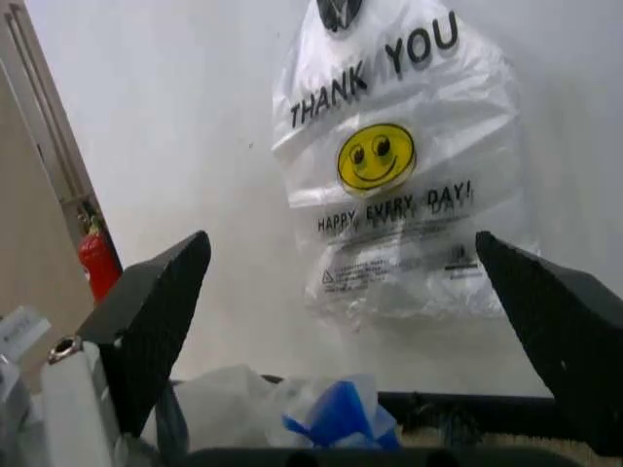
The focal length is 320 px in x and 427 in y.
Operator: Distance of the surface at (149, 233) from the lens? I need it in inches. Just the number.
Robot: 30.7
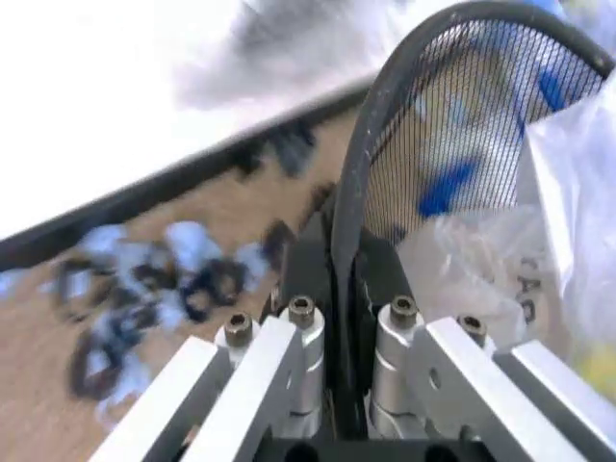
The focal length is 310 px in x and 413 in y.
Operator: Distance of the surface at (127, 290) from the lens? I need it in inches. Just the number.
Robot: 15.0
